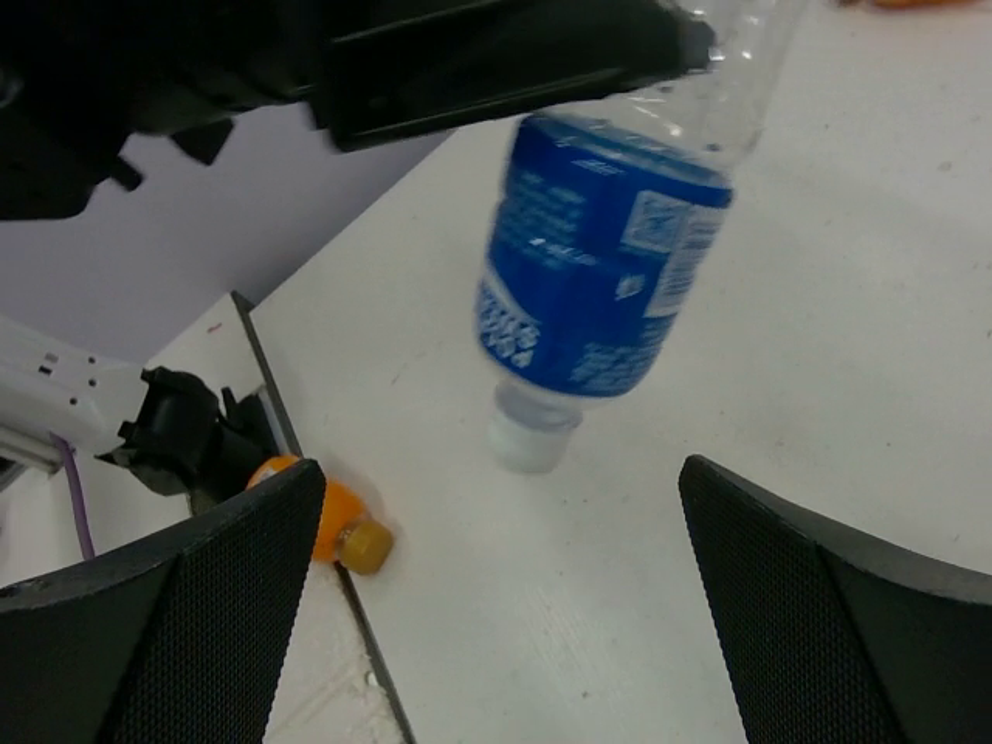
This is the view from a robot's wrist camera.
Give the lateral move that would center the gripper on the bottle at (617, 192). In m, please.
0.029 meters right, more or less.
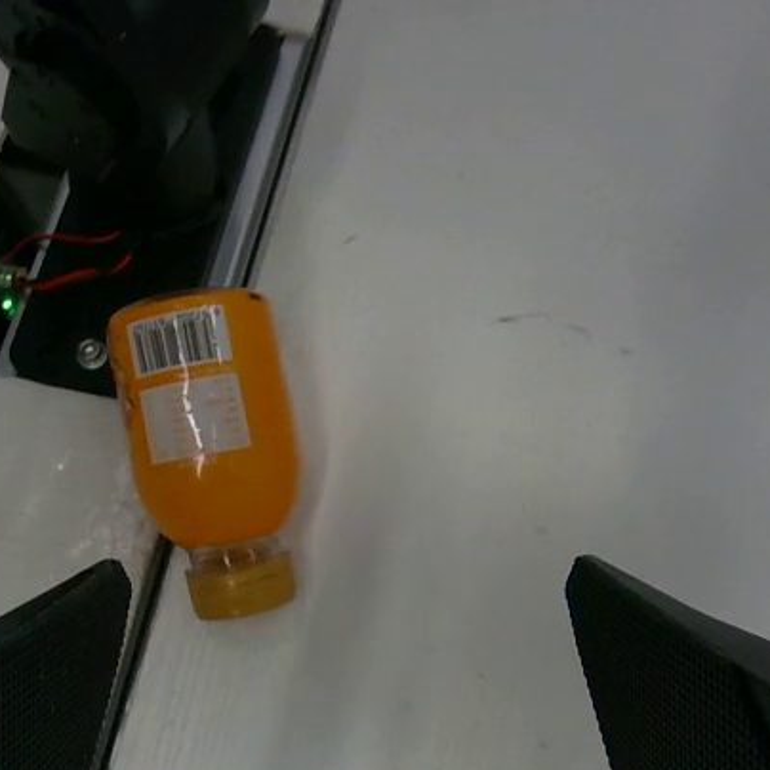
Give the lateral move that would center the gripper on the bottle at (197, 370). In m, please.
0.054 meters left, more or less.
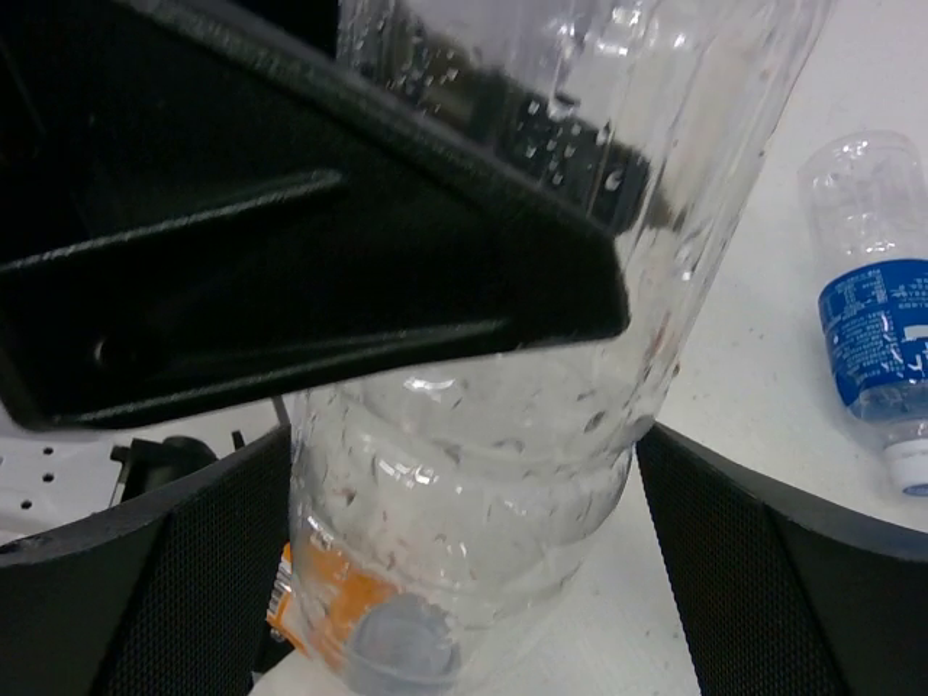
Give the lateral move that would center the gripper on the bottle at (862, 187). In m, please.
0.261 meters right, more or less.
